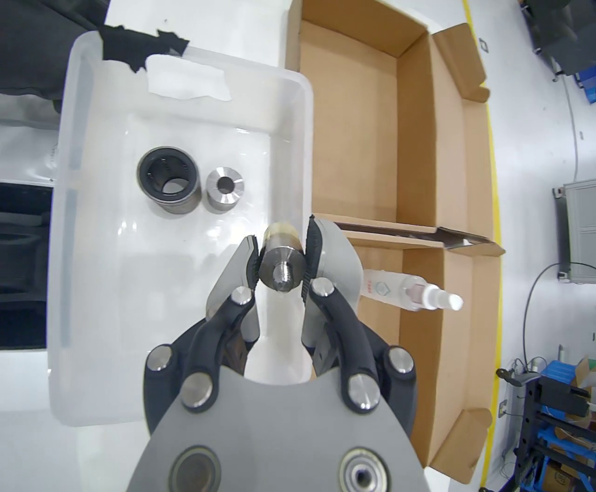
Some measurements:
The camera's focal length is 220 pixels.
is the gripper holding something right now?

Yes, there's a metal cylindrical part between its fingers.

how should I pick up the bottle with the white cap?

Grip it gently around the body and keep off the cap so it doesn't get squeezed or sprayed.

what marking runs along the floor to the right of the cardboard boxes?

a yellow line

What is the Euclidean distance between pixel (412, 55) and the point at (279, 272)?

0.450 m

